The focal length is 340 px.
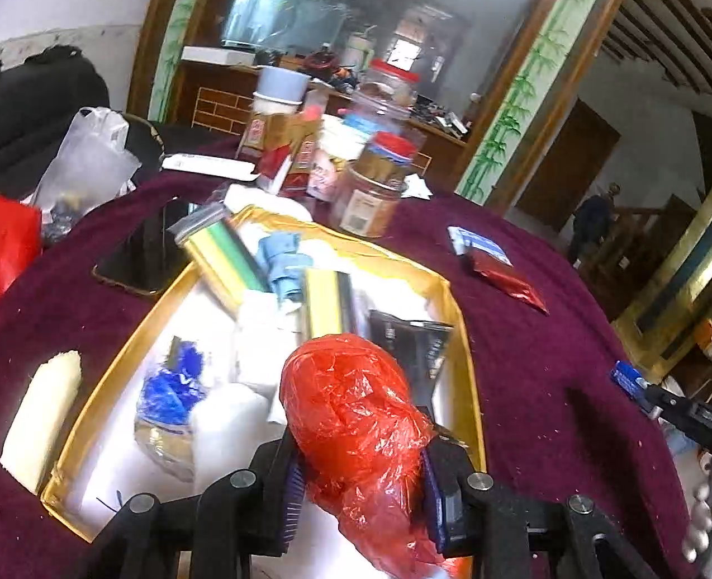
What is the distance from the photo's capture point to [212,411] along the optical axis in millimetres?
140

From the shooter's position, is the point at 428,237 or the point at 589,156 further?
the point at 589,156

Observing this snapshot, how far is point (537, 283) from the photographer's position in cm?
61.0

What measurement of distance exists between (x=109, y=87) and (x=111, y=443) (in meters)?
1.679

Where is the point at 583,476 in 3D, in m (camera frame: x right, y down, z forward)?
(0.242, 0.191, 0.264)

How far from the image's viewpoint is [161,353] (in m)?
0.202

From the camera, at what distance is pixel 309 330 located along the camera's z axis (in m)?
0.248

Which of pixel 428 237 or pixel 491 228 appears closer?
pixel 428 237

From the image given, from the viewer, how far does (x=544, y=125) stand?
1.161 meters

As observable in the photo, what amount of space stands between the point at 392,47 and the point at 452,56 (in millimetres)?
252

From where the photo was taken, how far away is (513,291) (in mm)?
505

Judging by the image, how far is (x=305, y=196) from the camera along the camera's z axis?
0.497m

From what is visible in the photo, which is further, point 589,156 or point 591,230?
point 589,156

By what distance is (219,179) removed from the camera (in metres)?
0.434

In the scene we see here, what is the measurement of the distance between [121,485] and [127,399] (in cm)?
5.3

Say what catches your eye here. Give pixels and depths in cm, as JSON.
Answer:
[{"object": "red plastic bag", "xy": [359, 432], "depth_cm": 8.6}]

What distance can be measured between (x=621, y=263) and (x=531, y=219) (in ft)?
5.670

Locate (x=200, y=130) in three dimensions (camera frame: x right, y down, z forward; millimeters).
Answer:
(-626, -660, 1191)
